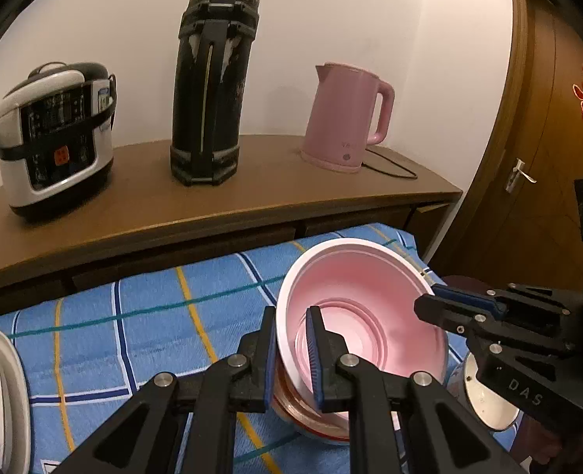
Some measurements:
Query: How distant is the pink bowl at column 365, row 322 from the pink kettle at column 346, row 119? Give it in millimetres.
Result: Somewhere around 412mm.
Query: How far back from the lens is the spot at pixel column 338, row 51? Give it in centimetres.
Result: 59.1cm, roughly.
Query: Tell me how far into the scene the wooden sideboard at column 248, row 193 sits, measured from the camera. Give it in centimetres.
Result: That's 33.6cm.
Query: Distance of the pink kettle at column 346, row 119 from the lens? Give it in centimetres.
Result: Roughly 44.1cm from the viewpoint.
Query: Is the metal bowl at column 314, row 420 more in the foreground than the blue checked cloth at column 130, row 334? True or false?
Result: true
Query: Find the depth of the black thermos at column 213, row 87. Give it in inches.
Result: Roughly 9.7in.
